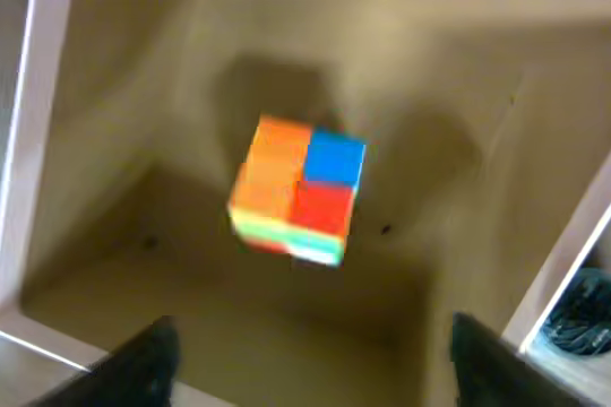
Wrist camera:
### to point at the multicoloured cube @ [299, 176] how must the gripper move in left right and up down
Left by 0.3 cm; up by 1.2 cm.

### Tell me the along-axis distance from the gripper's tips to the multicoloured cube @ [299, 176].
8.6 cm.

